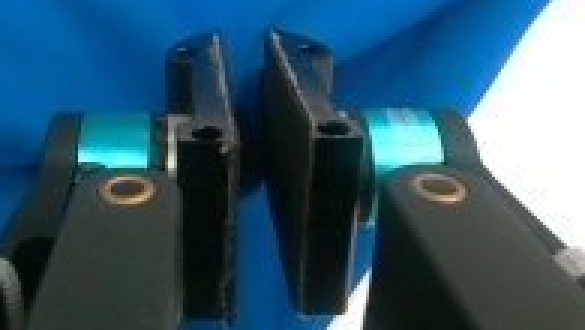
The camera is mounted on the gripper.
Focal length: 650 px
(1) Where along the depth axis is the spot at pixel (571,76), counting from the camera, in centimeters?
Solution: I'd estimate 24.8 cm.
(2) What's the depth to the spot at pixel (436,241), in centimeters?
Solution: The spot at pixel (436,241) sits about 6.7 cm away.
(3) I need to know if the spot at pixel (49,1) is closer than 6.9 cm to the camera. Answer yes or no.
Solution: No
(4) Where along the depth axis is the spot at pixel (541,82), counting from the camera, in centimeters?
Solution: 24.9 cm from the camera.
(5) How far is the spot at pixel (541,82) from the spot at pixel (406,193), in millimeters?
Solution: I'd say 193 mm.
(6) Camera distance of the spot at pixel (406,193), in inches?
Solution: Estimated at 2.9 in.
